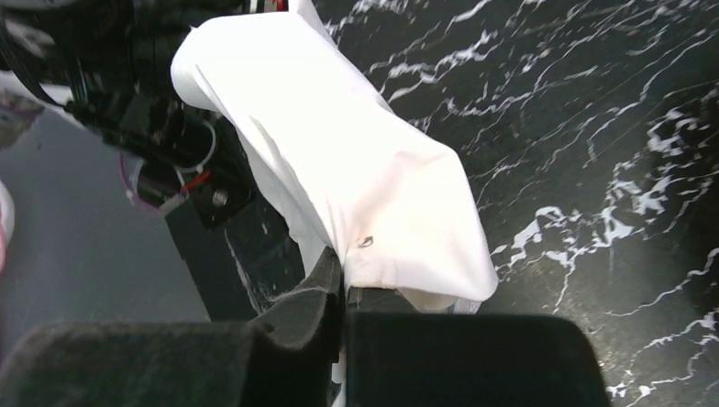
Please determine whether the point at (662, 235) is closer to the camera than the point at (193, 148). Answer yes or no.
yes
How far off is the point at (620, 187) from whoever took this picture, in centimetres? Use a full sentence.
In this image, the depth of the point at (620, 187) is roughly 32.9 centimetres.
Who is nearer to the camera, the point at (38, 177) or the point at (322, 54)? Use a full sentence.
Of the point at (38, 177) and the point at (322, 54), nearest the camera position is the point at (322, 54).
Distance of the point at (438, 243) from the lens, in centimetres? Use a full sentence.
The distance from the camera to the point at (438, 243) is 12.0 centimetres.
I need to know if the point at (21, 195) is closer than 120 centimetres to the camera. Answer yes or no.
yes
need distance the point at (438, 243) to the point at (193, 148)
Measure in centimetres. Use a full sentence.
A straight line from the point at (438, 243) to the point at (193, 148) would be 39.1 centimetres long.
